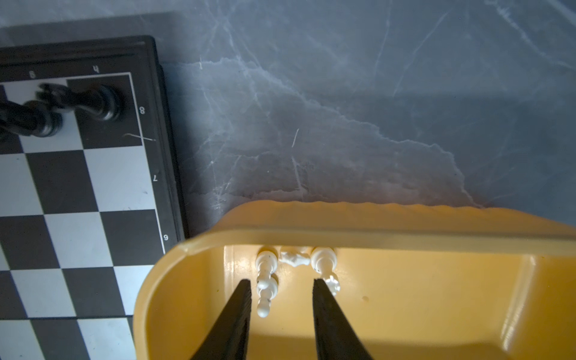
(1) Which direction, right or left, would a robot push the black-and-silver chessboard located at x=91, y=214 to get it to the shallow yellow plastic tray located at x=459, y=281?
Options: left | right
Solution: right
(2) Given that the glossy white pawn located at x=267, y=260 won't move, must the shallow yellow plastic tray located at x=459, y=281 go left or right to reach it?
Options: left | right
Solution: left
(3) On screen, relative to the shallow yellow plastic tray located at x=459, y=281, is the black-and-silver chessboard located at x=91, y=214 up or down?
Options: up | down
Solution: up
